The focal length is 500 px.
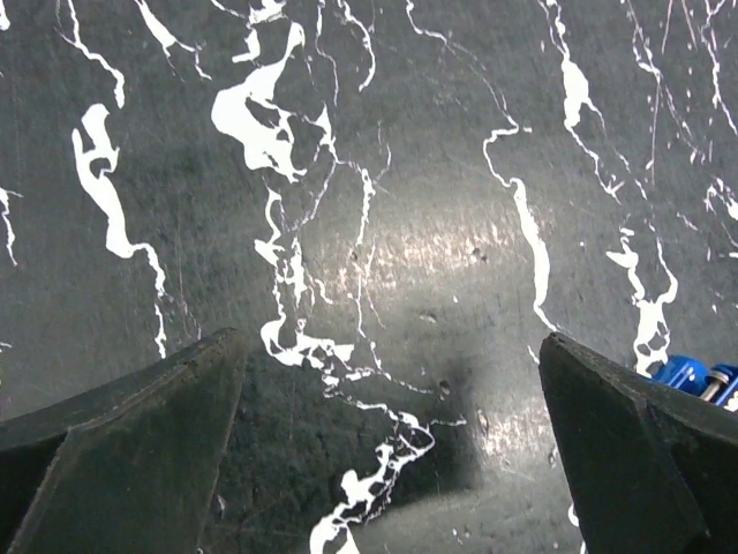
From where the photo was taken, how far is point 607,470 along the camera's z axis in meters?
0.100

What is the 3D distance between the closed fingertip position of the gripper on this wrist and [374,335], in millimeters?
26

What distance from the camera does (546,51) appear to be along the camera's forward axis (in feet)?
0.645

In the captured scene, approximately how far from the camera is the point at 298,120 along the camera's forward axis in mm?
181

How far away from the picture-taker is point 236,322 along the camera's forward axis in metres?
0.170

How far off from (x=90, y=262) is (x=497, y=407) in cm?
14.6

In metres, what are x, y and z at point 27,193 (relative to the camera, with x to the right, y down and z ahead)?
(-0.110, -0.027, 0.166)

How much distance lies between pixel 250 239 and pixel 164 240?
1.10 inches

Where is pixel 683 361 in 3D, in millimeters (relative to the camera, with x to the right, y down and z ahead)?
(120, 32, 182)

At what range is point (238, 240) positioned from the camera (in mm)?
173

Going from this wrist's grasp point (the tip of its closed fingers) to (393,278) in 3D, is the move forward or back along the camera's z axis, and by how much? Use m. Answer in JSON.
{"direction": "forward", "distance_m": 0.029}

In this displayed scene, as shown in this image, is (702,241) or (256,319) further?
(702,241)

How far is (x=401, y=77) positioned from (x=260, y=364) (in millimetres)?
116

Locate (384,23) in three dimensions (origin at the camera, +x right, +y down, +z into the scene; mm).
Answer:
(6, -96, 189)

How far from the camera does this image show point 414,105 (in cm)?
18.7

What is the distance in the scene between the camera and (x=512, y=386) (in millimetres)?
179

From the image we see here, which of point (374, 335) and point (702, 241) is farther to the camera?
point (702, 241)

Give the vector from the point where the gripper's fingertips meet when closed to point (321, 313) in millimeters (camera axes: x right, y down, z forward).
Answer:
(-23, -7, 24)

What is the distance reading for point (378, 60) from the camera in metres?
0.187

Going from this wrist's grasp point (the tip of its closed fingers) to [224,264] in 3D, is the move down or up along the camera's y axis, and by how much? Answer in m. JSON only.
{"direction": "up", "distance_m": 0.023}

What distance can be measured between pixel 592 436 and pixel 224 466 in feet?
0.376

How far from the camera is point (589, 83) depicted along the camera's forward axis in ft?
0.648

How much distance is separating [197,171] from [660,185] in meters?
0.179

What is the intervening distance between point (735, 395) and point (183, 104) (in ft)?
0.686
